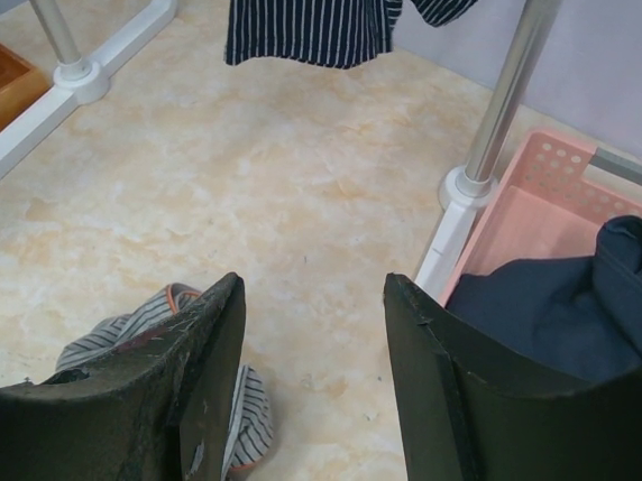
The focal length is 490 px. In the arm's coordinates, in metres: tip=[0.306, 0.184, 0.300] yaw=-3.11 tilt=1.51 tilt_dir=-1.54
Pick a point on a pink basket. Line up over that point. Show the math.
Pink basket: pixel (546, 214)
Going straight down, the gripper lands at: (304, 461)
Offset right in the picture: about 0.248 m
Offset up in the picture: about 0.237 m
Picture right, in the arm's axes = (cos(yaw), sin(yaw)) = (cos(-3.11), sin(-3.11)) = (-1.000, -0.032)
Picture up, in the arm's axes = (-sin(yaw), cos(yaw)) = (0.032, -1.000)
Move = offset right * picture right + offset up * picture up = 0.248 * (-1.000, -0.032) + 0.237 * (0.032, -1.000) = (-0.240, -0.245) m
New position = tip + move = (0.306, 0.184) + (-0.240, -0.245) = (0.066, -0.061) m
Length of the move = sqrt((-0.240)^2 + (-0.245)^2) = 0.343 m
Lined up before the move (within 0.02 m)? 0.343 >= 0.02, so no
